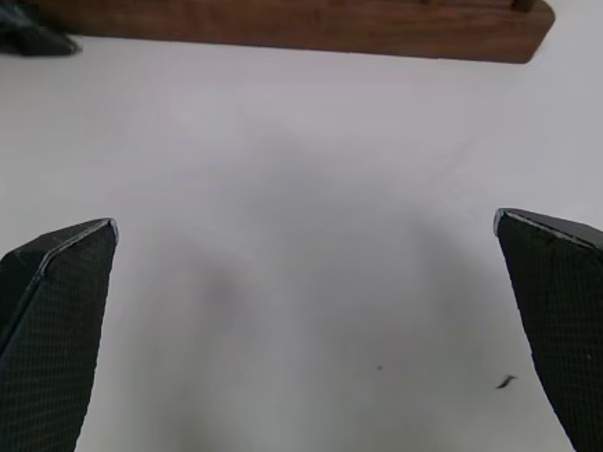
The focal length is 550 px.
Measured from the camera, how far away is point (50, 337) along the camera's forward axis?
0.229 ft

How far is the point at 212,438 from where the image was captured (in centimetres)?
12.9

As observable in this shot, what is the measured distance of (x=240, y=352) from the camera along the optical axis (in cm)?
14.2

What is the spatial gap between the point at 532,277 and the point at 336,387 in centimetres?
6.3

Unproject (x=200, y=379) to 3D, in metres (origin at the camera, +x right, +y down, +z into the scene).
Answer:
(-0.025, 0.038, 0.135)

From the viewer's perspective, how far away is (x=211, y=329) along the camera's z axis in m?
0.143

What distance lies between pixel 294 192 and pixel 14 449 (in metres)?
0.123

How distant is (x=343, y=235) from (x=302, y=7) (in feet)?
0.303

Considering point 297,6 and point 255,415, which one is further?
point 297,6

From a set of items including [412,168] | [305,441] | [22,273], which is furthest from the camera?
[412,168]

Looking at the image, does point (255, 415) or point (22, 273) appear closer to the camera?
point (22, 273)

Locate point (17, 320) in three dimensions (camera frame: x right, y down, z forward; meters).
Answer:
(-0.033, 0.011, 0.062)

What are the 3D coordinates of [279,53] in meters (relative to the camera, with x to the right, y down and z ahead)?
(-0.009, -0.068, 0.213)

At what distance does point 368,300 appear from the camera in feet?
0.505

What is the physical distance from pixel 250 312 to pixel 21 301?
0.288ft

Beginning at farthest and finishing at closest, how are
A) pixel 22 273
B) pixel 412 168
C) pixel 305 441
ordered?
pixel 412 168, pixel 305 441, pixel 22 273

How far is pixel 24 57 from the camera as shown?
192mm

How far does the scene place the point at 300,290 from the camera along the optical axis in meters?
0.154

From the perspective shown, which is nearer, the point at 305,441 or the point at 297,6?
the point at 305,441

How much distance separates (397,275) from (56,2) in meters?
0.155

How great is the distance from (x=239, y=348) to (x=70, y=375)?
0.069 meters

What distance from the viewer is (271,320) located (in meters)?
0.148

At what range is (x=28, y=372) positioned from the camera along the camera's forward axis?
63mm
